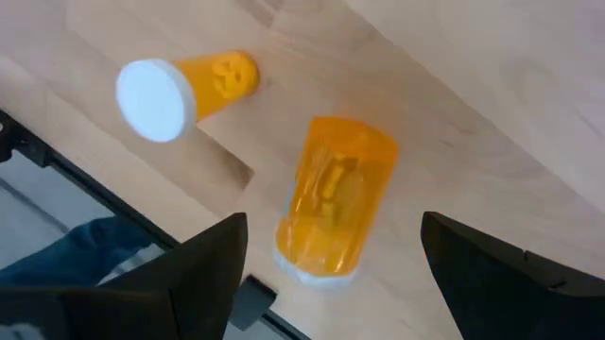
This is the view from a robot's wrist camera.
Prompt: Tell me if the wider bottle near (x=336, y=199) is nearer to the camera than 71 millimeters.
Response: nope

Prompt: Guess how far the surface at (x=581, y=278) is from the lens.
Response: roughly 60 millimeters

Prompt: If I'm looking through this camera, how far away is the narrow capped bottle near (x=181, y=90)?
Response: roughly 93 millimeters

Prompt: The surface at (x=153, y=244) nearer to the lens than the surface at (x=252, y=55)?
Response: nope

